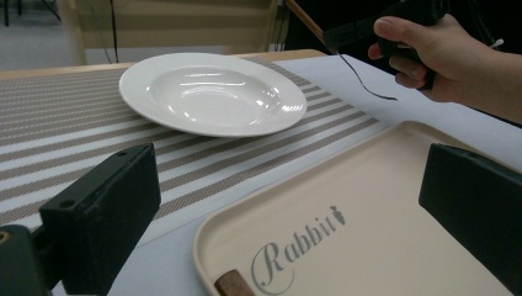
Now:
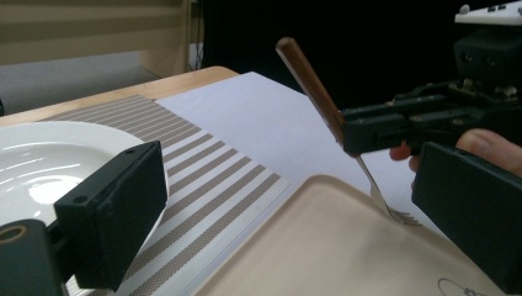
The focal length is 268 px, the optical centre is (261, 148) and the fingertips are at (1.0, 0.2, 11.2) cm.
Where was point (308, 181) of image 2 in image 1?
[401, 126]
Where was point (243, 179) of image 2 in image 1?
[346, 117]
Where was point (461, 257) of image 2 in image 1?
out of view
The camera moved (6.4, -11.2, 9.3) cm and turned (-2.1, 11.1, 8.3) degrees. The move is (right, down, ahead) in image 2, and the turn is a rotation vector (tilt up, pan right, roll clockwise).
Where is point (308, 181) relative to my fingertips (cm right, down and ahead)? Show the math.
Same point in image 1: (401, 126)
Lens distortion: small
Corrected for the turn = (401, 126) rotated by (2.1, -11.1, -8.3) degrees = (336, 103)
Shift in y = 103 − 181 = -78 px
Pixels from centre = 103 − 148 = -45 px
Depth = (focal length × move down − pixels from centre × move ahead) ÷ shift = (268 × (-11.2) − (-45) × 9.3) ÷ (-78) = (-3001.6 − (-418.5)) ÷ (-78) = -2583.1 ÷ (-78) = 33.1 cm
Right of the camera ≈ 5.9 cm
Down from the camera ≈ 4.2 cm
Offset = (right, down, depth) − fingertips = (5.9, 4.2, 33.1) − (1.0, 0.2, 11.2) = (4.9, 4.0, 21.9) cm
Would the fingertips close on that exact spot? no
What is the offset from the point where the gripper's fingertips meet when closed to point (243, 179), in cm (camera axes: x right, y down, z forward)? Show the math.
Same point in image 1: (346, 117)
Lens distortion: small
Corrected for the turn = (346, 117) rotated by (2.1, -11.1, -8.3) degrees = (286, 101)
Shift in y = 101 − 179 = -78 px
Pixels from centre = 101 − 148 = -47 px
Depth = (focal length × move down − pixels from centre × move ahead) ÷ shift = (268 × (-11.2) − (-47) × 9.3) ÷ (-78) = (-3001.6 − (-437.1)) ÷ (-78) = -2564.5 ÷ (-78) = 32.9 cm
Right of the camera = (x − centre x) × depth ÷ focal length = (243 − 261) × 32.9 ÷ 268 = -2.2 cm
Down from the camera = (y − centre y) × depth ÷ focal length = (179 − 148) × 32.9 ÷ 268 = 3.8 cm
Offset = (right, down, depth) − fingertips = (-2.2, 3.8, 32.9) − (1.0, 0.2, 11.2) = (-3.2, 3.6, 21.7) cm
Would the fingertips close on that exact spot? no
